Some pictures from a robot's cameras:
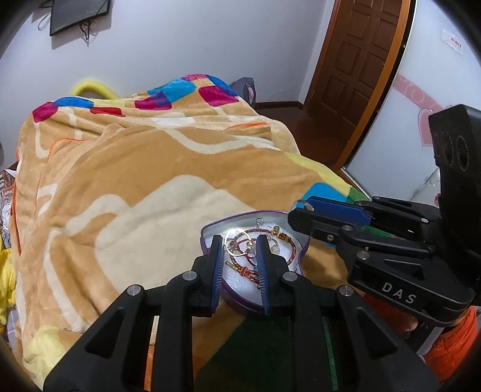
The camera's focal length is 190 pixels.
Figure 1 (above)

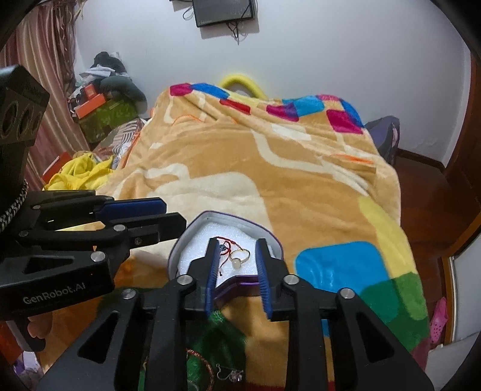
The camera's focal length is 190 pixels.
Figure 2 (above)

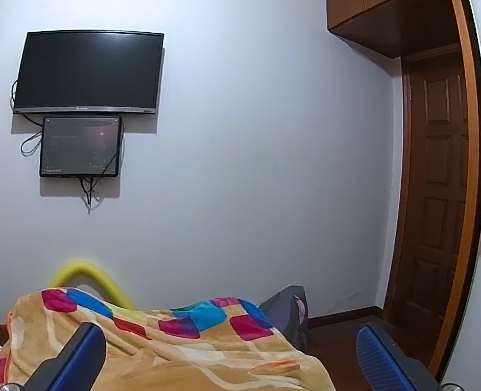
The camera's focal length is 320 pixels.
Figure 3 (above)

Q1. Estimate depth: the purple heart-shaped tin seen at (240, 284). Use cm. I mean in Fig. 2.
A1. 13.6

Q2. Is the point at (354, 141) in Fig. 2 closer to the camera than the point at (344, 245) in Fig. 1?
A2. No.

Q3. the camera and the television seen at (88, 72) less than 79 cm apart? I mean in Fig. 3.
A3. No.

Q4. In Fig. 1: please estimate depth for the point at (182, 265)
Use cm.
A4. 16.2

